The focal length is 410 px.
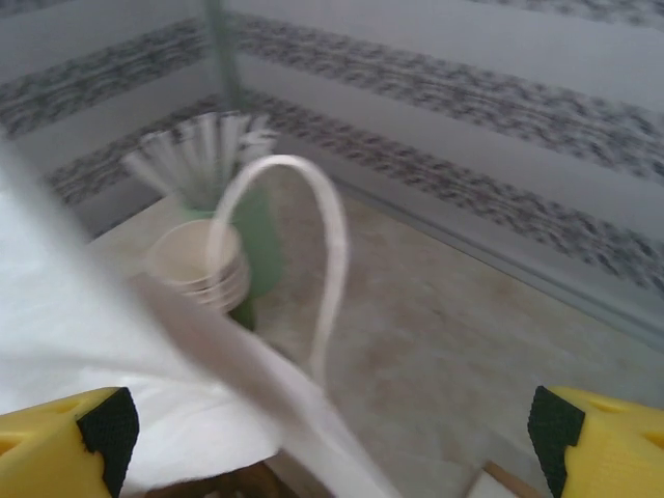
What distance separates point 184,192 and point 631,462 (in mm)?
486

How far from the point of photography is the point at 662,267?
1.492ft

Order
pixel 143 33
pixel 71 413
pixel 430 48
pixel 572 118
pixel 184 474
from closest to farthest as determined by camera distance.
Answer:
1. pixel 71 413
2. pixel 184 474
3. pixel 572 118
4. pixel 430 48
5. pixel 143 33

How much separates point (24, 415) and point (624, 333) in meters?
0.579

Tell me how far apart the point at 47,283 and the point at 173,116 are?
2.186ft

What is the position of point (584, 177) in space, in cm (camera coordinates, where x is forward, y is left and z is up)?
(45.6, -28.4, 8.5)

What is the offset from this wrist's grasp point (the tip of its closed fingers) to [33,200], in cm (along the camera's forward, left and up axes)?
(4.5, 10.3, 5.3)

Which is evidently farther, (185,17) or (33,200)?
(185,17)

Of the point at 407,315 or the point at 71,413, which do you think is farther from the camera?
the point at 407,315

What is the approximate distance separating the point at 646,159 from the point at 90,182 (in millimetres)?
765

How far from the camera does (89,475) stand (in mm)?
78

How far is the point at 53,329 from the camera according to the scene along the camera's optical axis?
0.508ft

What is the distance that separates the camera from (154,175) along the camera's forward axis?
443mm

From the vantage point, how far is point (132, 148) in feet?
2.302

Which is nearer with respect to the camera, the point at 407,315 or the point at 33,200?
the point at 33,200

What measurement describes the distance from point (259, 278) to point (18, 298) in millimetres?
394

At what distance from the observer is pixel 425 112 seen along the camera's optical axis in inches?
21.50

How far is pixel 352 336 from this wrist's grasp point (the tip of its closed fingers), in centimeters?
41.9

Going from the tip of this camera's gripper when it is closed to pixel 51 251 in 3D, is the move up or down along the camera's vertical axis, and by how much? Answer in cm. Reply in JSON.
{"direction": "up", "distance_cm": 3.6}

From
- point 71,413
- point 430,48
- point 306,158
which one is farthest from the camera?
point 306,158

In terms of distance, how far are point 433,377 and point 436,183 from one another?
28.6cm

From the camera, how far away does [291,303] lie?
0.548 meters

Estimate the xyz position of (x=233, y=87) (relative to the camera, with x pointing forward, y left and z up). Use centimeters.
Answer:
(78.2, 18.9, 31.9)

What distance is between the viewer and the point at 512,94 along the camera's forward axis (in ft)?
1.496

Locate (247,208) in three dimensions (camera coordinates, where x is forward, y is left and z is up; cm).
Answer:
(46.3, 9.6, 5.1)

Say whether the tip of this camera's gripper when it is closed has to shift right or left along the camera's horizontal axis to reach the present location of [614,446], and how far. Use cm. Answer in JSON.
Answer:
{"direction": "right", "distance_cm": 4.6}

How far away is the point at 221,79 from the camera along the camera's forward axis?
0.766 metres
